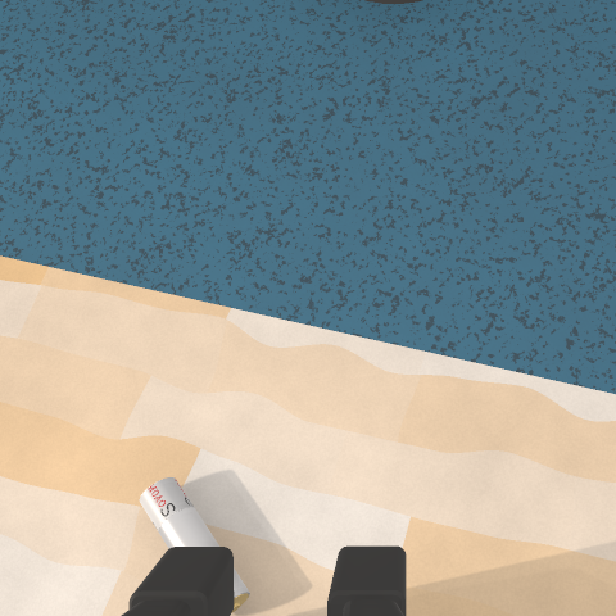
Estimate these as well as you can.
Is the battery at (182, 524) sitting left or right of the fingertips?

left

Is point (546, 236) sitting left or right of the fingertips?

right

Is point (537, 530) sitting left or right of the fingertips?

right

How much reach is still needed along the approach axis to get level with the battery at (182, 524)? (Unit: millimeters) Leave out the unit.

163

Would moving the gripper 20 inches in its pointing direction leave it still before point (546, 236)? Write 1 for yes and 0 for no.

0

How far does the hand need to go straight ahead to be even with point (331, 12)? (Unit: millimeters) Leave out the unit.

276

